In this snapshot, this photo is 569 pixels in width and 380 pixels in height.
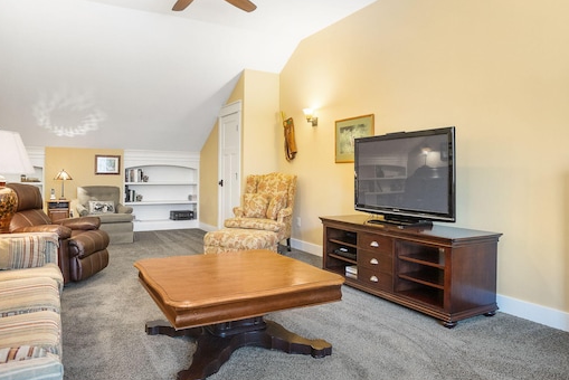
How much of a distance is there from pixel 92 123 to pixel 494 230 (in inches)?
224

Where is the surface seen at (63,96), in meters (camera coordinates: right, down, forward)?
(-3.10, -1.31, 5.26)

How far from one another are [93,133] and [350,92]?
14.1 ft

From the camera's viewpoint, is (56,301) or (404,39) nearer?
(56,301)

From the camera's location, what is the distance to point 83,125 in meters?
5.99

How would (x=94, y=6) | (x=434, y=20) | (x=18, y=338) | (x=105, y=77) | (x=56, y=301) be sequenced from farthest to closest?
(x=105, y=77), (x=94, y=6), (x=434, y=20), (x=56, y=301), (x=18, y=338)

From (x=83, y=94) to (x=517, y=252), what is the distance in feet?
17.9

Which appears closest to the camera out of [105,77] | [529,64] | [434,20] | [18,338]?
[18,338]

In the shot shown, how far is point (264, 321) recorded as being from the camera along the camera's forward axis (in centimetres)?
232

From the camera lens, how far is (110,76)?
16.8ft

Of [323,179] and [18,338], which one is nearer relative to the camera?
[18,338]

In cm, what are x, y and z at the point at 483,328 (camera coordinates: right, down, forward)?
(133, 92, 263)

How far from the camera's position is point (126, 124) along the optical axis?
20.2ft

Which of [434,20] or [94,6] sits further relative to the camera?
[94,6]

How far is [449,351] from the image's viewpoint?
7.38ft

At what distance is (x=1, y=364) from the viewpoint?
1.02m

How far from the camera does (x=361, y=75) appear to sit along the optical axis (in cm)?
421

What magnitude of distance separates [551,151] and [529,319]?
3.87 ft

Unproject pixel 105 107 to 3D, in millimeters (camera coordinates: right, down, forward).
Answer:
(-2693, -1237, 5687)

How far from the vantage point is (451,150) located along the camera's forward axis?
9.21ft

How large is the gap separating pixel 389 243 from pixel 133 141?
16.8 ft

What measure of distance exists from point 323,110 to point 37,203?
11.1ft

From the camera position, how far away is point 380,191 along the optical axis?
3470 millimetres
